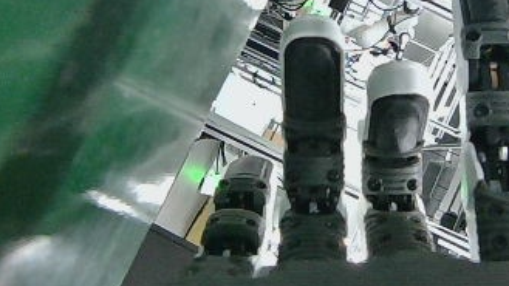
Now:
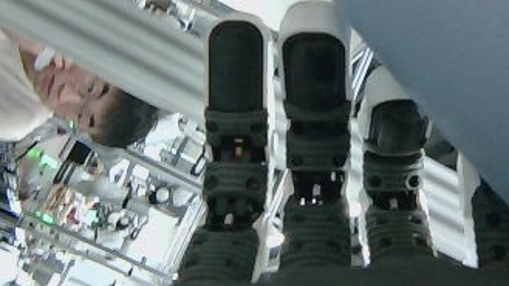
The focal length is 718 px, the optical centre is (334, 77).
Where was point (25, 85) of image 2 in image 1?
out of view
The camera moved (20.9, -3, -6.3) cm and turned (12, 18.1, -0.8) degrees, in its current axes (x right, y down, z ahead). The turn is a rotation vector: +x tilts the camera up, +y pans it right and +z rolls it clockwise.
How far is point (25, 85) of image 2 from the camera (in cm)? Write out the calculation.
In image 1: out of view, so can't triangulate
Depth by eye: about 160.6 cm
